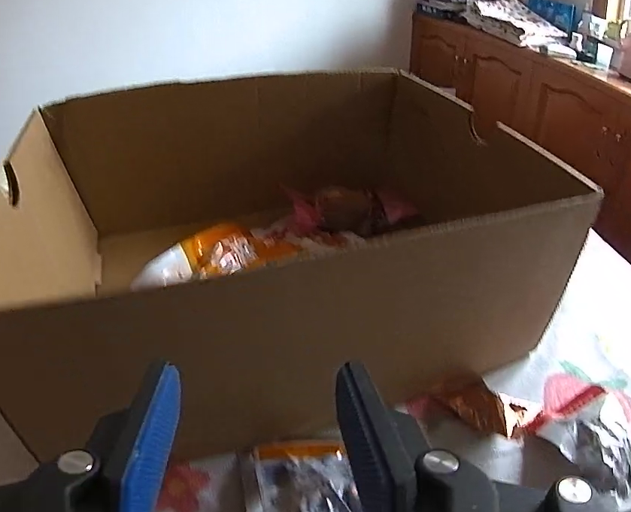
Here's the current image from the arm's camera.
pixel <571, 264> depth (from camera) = 0.232 m
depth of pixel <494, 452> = 0.224 m
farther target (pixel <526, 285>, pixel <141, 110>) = pixel <141, 110>
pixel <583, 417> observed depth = 0.225 m
